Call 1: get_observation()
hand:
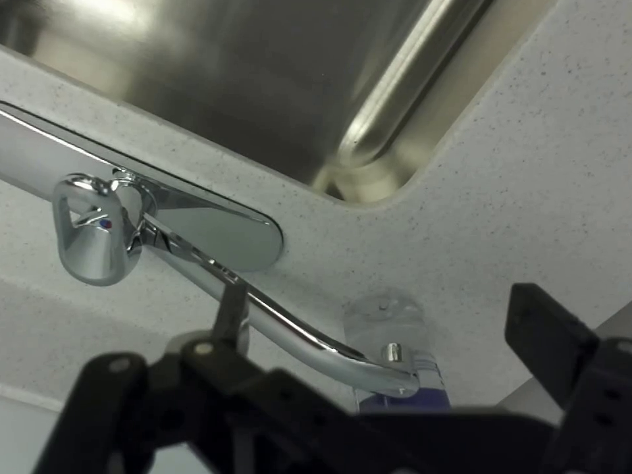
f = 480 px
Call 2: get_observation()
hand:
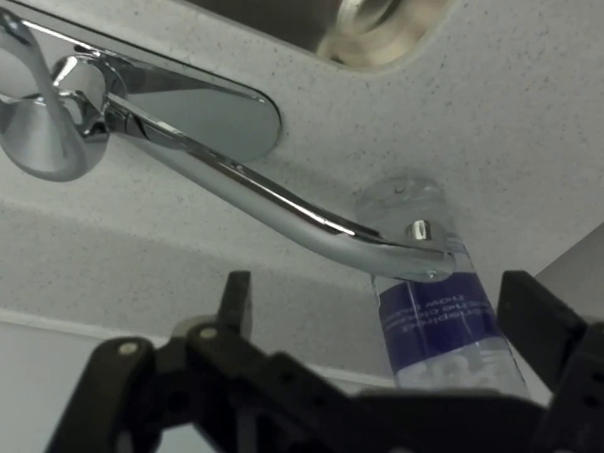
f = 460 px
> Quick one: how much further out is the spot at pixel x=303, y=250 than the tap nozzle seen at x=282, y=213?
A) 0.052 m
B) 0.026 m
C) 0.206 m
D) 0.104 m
C
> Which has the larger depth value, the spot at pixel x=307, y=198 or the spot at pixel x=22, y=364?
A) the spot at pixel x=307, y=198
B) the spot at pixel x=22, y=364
A
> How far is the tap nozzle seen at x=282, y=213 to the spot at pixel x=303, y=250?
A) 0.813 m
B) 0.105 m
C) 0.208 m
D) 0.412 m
C
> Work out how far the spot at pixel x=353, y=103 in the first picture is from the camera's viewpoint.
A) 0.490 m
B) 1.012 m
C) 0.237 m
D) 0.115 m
A
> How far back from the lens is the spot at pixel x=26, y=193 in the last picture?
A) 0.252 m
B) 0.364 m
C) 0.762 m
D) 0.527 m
B
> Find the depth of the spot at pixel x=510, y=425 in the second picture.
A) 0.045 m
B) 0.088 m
B
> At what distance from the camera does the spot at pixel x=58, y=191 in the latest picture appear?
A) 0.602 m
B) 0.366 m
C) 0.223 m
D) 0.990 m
B
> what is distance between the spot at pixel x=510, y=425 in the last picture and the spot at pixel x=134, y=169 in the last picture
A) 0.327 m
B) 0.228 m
A
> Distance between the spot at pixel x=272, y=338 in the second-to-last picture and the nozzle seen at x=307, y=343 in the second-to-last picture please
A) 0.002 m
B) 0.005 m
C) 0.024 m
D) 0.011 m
C
